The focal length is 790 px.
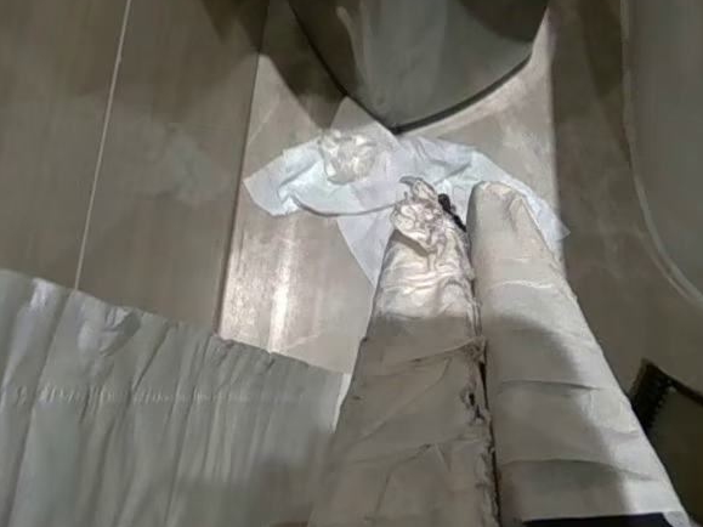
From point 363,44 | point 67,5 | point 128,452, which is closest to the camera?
point 128,452

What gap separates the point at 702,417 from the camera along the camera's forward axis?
0.596m

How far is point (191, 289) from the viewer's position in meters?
0.567

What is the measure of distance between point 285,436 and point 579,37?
42.7 cm

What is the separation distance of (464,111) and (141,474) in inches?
19.46

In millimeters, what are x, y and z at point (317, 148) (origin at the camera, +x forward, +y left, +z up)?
(655, 26, 94)

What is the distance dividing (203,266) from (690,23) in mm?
385

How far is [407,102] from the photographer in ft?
1.994

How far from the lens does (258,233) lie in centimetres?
65.0

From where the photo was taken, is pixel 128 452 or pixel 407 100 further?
pixel 407 100

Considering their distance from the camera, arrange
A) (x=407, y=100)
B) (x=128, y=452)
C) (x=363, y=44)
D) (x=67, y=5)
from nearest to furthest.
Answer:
(x=128, y=452) → (x=67, y=5) → (x=363, y=44) → (x=407, y=100)

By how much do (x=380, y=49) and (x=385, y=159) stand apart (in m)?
0.137

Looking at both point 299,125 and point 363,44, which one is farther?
point 299,125

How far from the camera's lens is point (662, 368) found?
61.0cm

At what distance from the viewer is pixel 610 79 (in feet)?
2.135

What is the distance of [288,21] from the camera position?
2.242ft

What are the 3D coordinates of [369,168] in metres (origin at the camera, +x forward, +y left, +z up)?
(0.642, -0.016, 0.077)

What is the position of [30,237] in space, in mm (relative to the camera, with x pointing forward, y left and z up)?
(338, 133, 11)

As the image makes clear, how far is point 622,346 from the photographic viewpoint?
0.616 metres

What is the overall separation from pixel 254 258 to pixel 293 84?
152 millimetres

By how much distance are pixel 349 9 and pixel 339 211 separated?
20.5 centimetres

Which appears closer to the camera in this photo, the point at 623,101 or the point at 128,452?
the point at 128,452

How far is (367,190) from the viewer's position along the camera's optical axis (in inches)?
25.41
